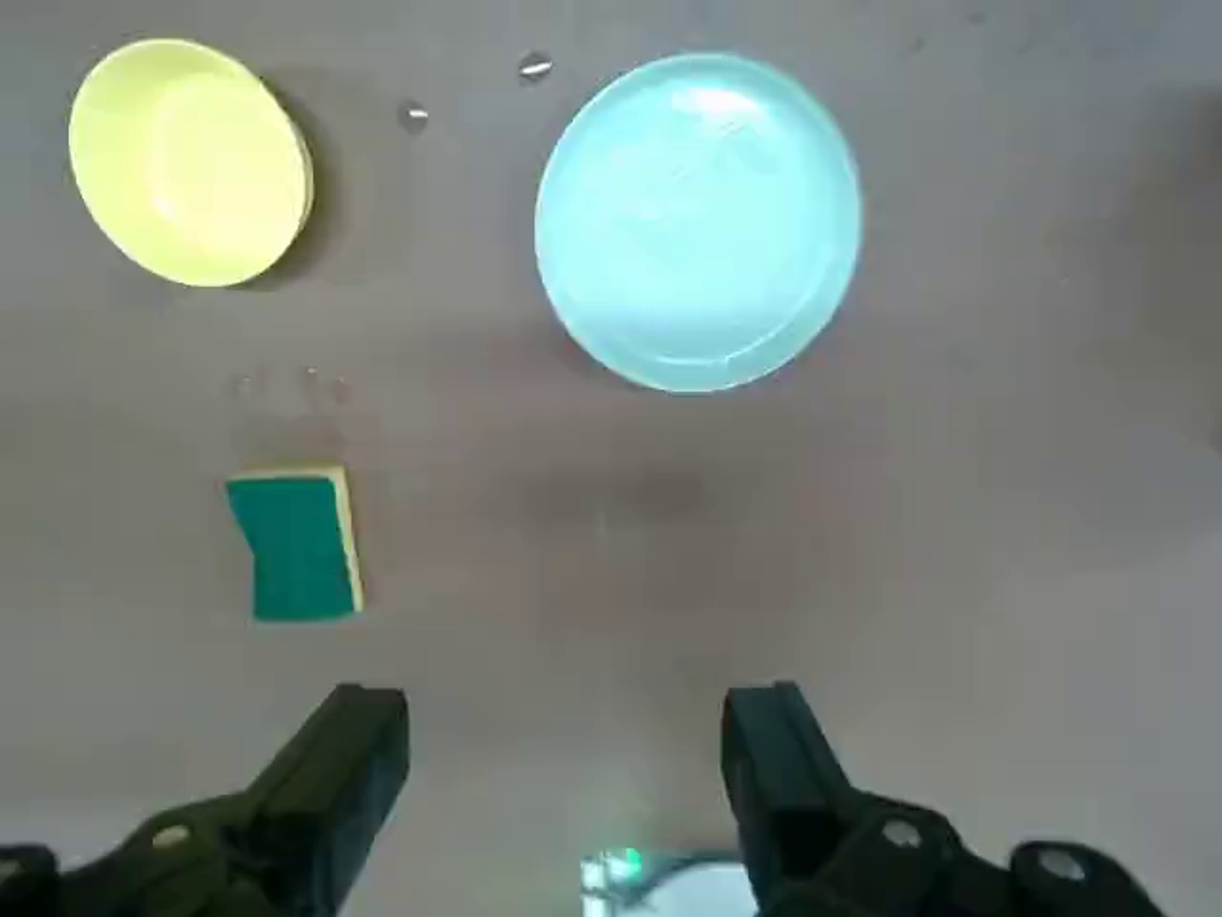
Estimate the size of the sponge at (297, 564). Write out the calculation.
Actual span ≈ 10.2 cm
Opposite edges: (284, 469), (306, 620)
Span in pixels = sqrt((306 - 284)^2 + (620 - 469)^2) = 153 px
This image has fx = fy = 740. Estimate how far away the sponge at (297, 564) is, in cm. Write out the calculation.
Distance from the camera = focal length * actual span / span in pixels = 740 * 10.2 / 153 = 49.3 cm
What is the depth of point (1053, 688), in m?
0.551
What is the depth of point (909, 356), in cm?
46.1
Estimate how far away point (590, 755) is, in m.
0.568
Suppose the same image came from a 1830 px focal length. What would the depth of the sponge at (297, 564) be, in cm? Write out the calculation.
Distance from the camera = focal length * actual span / span in pixels = 1830 * 10.2 / 153 = 122.0 cm
